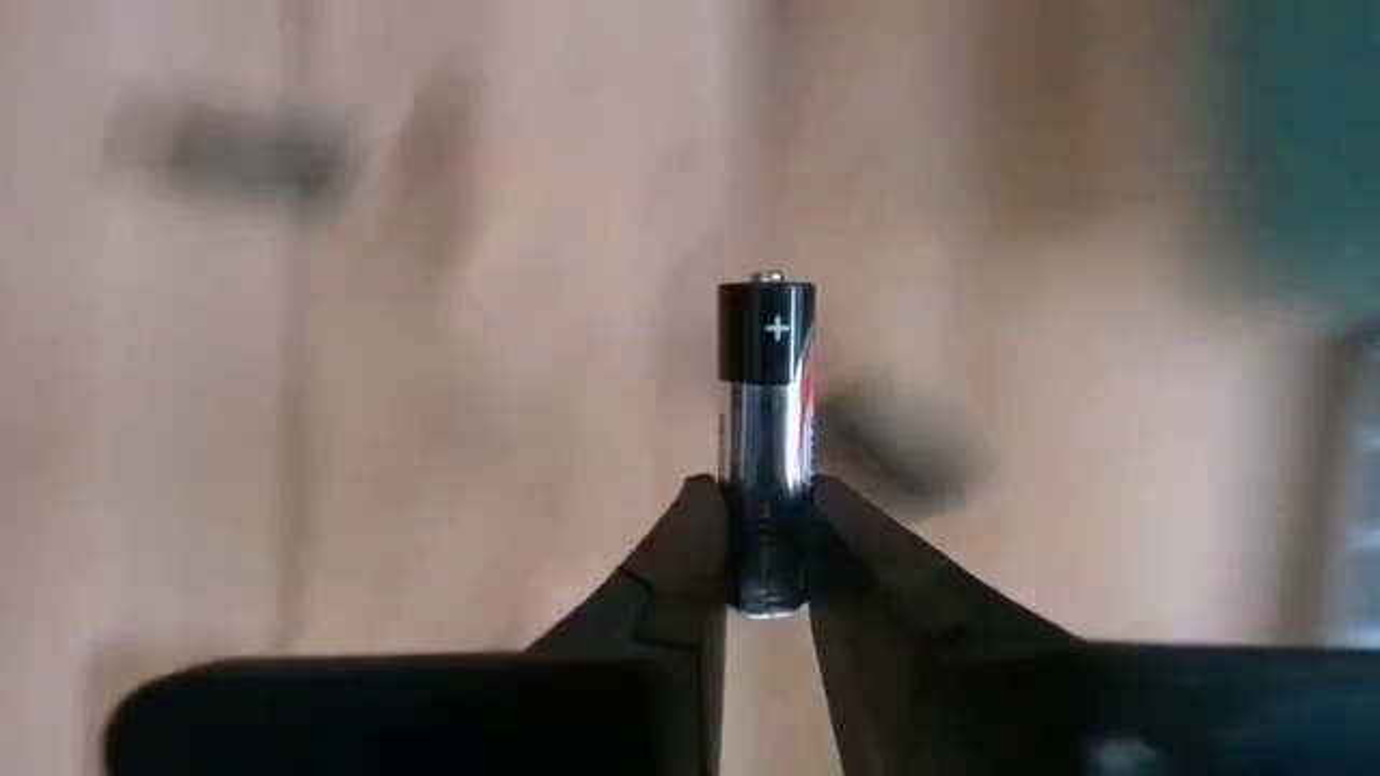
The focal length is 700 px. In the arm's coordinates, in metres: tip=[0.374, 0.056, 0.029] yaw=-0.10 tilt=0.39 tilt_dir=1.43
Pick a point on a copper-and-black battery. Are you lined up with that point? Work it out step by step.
Copper-and-black battery: pixel (768, 302)
Going straight down, the gripper lands at: (769, 510)
Error right in the image ≈ -0.002 m
Error up in the image ≈ 0.029 m
Image right, in the arm's axes = (cos(yaw), sin(yaw)) = (cos(-0.10), sin(-0.10)) = (0.995, -0.100)
Image up, in the arm's axes = (-sin(yaw), cos(yaw)) = (0.100, 0.995)
Move = error right × image right + error up × image up = -0.002 × (0.995, -0.100) + 0.029 × (0.100, 0.995) = (0.001, 0.029) m
Target = tip + move = (0.374, 0.056) + (0.001, 0.029) = (0.375, 0.085) m
Length of the move = √(0.001² + 0.029²) = 0.029 m
Lined up (within 0.02 m)? 0.029 ≥ 0.02, so no
